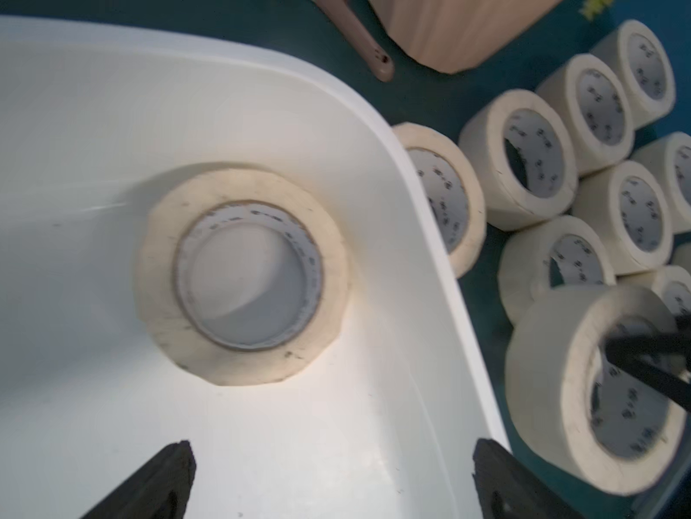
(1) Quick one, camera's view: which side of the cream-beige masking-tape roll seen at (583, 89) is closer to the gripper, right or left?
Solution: Left
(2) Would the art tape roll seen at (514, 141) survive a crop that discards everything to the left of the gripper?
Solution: Yes
